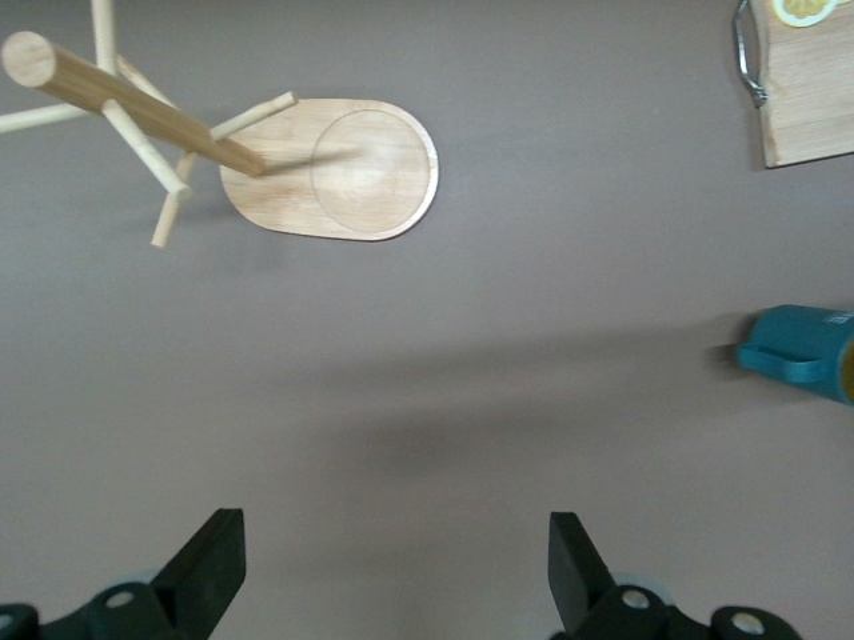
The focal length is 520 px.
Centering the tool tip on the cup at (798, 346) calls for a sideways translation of 0.33 metres right.
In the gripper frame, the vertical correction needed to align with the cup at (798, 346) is 0.02 metres up.
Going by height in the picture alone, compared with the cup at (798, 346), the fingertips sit lower.
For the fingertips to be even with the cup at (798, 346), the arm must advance 0.28 metres.
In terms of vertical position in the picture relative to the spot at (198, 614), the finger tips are further up.
